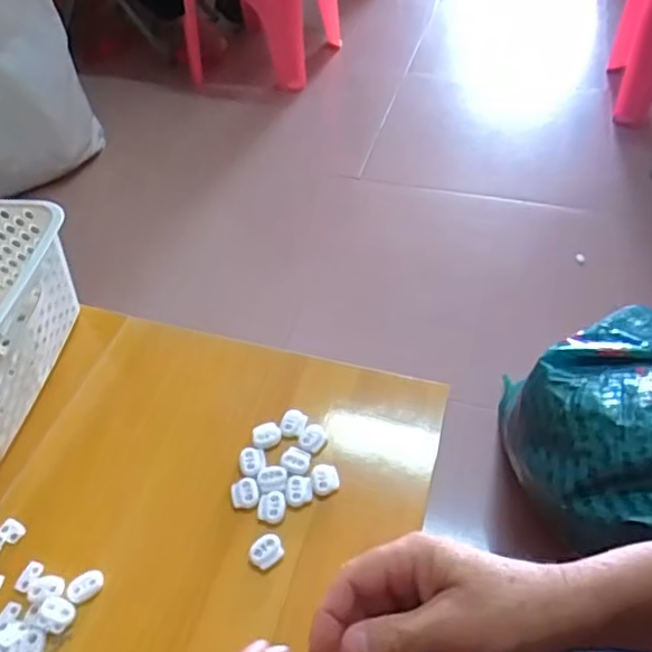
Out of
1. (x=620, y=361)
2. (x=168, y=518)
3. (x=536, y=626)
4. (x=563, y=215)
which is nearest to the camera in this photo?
(x=536, y=626)

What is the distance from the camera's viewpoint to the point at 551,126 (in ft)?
5.494

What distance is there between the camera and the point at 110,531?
467mm

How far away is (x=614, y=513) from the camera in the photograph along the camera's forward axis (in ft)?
2.391

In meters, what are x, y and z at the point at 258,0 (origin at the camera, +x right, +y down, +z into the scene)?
(-0.181, -0.878, 1.640)

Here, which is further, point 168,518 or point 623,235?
point 623,235

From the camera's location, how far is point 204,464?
52.2 cm

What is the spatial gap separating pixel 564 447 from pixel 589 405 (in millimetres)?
61

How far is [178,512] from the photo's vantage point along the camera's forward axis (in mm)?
486

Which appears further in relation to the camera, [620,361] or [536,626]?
[620,361]

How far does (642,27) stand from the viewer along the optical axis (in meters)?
1.631

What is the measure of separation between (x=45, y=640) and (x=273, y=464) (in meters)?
0.177

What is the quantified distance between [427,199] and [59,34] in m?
0.938

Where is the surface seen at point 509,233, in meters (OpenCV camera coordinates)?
(0.469, -0.241, 1.614)

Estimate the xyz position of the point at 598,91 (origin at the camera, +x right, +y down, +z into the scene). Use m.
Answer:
(0.765, -0.661, 1.730)

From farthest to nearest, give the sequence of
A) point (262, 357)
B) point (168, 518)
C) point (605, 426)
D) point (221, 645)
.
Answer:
point (605, 426) > point (262, 357) > point (168, 518) > point (221, 645)

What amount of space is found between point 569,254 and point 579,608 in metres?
1.449

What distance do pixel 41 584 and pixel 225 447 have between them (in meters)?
0.157

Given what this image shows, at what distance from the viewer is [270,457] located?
1.641ft

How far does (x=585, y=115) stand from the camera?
170.8 centimetres

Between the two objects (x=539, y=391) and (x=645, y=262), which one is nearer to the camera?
(x=539, y=391)

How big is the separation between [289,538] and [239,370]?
0.501 ft

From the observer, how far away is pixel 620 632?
0.359 meters
